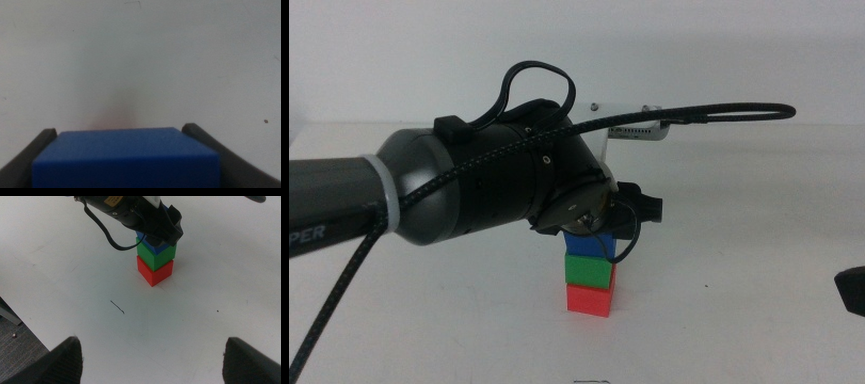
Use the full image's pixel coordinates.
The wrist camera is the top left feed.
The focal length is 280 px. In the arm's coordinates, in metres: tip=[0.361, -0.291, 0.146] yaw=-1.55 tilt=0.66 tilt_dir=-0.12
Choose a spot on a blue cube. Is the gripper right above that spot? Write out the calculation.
Blue cube: pixel (126, 157)
Spot straight below the gripper: (125, 144)
Gap right in the picture ≈ -0.003 m
Gap up in the picture ≈ -0.005 m
Picture right, in the arm's axes = (cos(yaw), sin(yaw)) = (cos(-1.55), sin(-1.55)) = (0.021, -1.000)
Picture up, in the arm's axes = (-sin(yaw), cos(yaw)) = (1.000, 0.021)
Move = gap right · picture right + gap up · picture up = -0.003 · (0.021, -1.000) + (-0.005) · (1.000, 0.021) = (-0.005, 0.003) m
Goal = tip + move = (0.361, -0.291) + (-0.005, 0.003) = (0.356, -0.288) m
Distance to move = √((-0.005)² + 0.003²) = 0.006 m
Lined up (within 0.02 m)? 0.006 < 0.02, so yes
